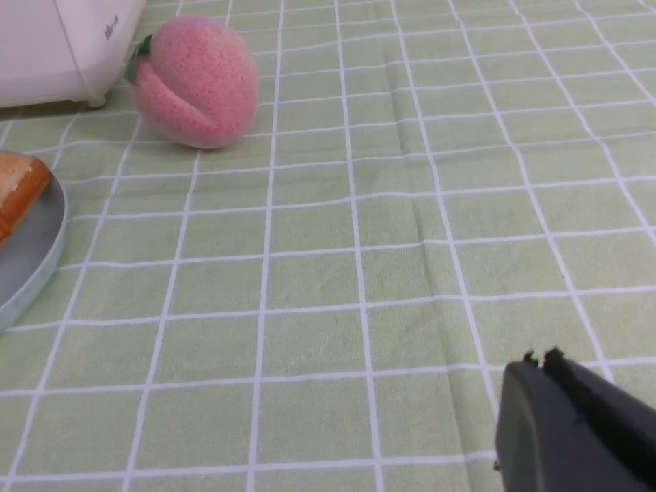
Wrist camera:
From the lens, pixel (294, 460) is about 23 cm away.
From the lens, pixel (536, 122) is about 38 cm away.
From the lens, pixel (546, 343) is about 26 cm away.
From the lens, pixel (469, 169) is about 35 cm away.
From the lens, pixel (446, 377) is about 25 cm away.
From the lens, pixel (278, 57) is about 48 cm away.
